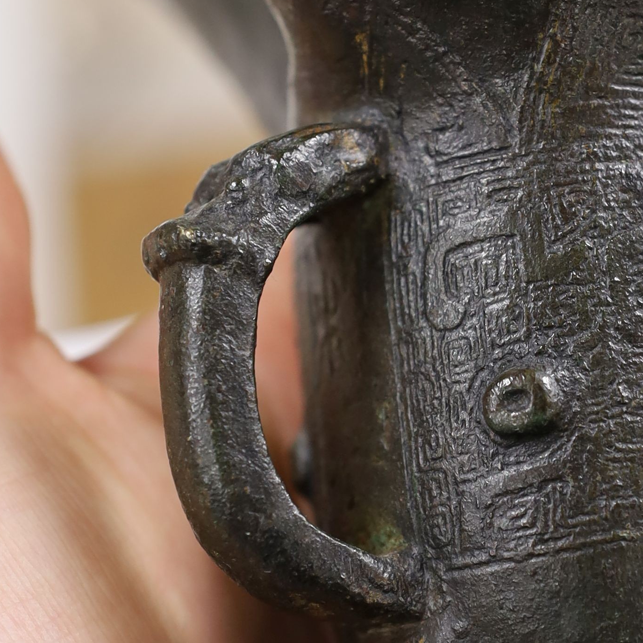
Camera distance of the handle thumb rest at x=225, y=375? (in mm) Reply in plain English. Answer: The handle thumb rest at x=225, y=375 has a depth from the camera of 289 mm.
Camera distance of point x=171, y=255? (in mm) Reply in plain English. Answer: Point x=171, y=255 has a depth from the camera of 291 mm.
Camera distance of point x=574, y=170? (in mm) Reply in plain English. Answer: Point x=574, y=170 has a depth from the camera of 301 mm.
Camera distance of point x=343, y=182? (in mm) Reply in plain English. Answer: Point x=343, y=182 has a depth from the camera of 300 mm.
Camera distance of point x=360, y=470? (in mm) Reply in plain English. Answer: Point x=360, y=470 has a depth from the camera of 306 mm.
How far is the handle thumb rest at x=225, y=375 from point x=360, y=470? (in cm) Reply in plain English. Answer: Straight-line distance, the handle thumb rest at x=225, y=375 to point x=360, y=470: 2.5 cm.
